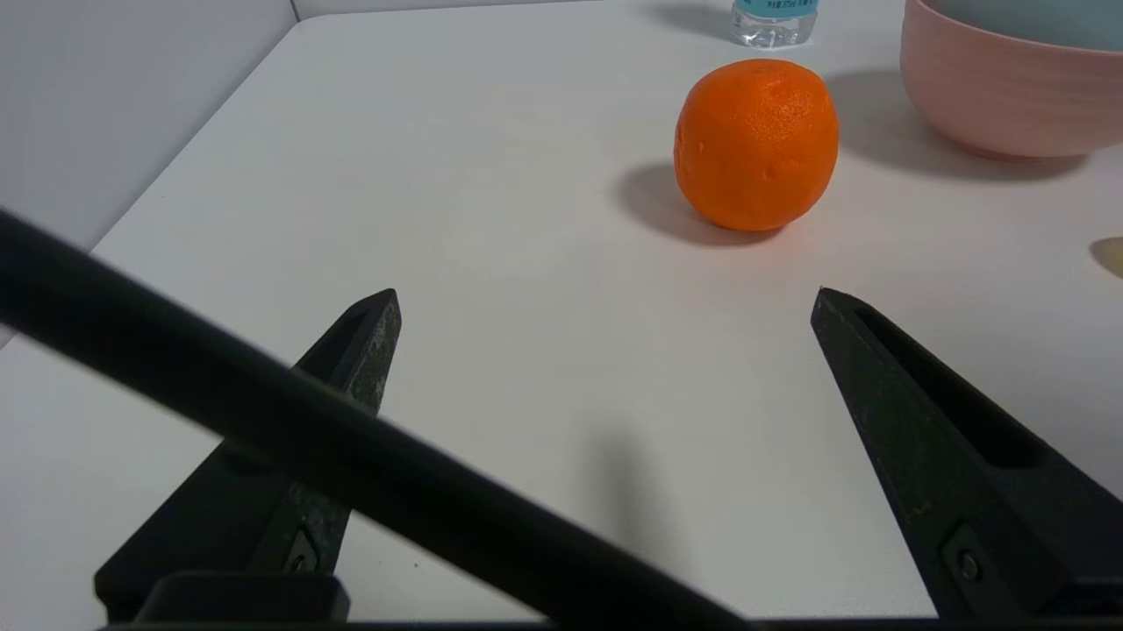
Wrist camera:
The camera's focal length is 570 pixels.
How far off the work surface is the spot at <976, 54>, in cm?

6.0

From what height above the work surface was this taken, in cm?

17.2

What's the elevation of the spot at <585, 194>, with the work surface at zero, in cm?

0.0

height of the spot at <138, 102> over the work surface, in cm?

3.5

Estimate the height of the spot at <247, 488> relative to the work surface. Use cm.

11.0

